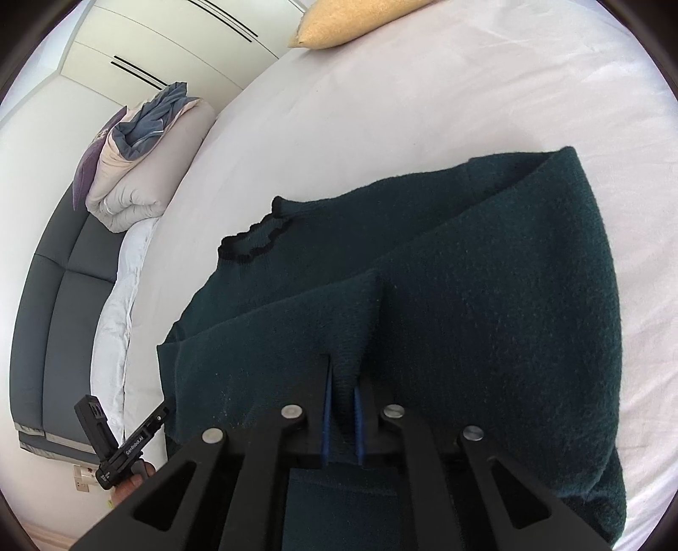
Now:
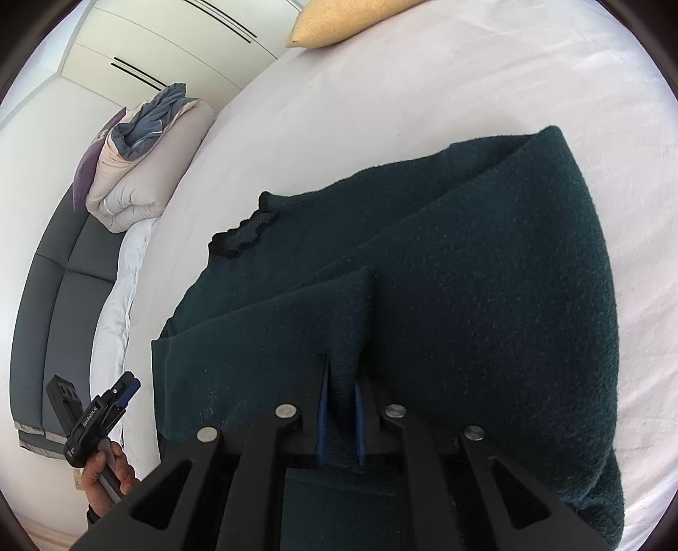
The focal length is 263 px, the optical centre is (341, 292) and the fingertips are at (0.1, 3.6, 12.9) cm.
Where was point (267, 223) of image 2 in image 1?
[280, 229]
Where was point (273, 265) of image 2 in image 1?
[288, 273]
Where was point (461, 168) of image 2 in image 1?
[481, 184]
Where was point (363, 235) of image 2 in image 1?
[385, 244]
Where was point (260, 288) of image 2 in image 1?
[274, 295]
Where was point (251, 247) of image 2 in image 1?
[264, 253]
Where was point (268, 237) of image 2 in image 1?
[281, 243]
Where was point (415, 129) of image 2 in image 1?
[432, 140]
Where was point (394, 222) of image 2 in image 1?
[416, 232]
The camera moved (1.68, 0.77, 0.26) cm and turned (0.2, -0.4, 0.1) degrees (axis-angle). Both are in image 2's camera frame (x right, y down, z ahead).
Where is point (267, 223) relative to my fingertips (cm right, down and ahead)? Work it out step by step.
In image 1: (280, 229)
Lens distortion: too large to triangulate
Depth by eye ≈ 21.3 cm
Right of the camera ≈ -6.3 cm
Down from the camera ≈ -5.9 cm
Offset = (right, down, depth) − fingertips = (-6.3, -5.9, 21.3) − (0.1, 3.6, 12.9) = (-6.4, -9.5, 8.4) cm
Would the fingertips close on that exact spot? no
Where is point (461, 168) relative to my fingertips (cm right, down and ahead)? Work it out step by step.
In image 1: (481, 184)
Lens distortion: too large to triangulate
Depth by eye ≈ 11.6 cm
Right of the camera ≈ 6.3 cm
Down from the camera ≈ -6.6 cm
Offset = (right, down, depth) − fingertips = (6.3, -6.6, 11.6) − (0.1, 3.6, 12.9) = (6.2, -10.2, -1.3) cm
Would the fingertips close on that exact spot? no
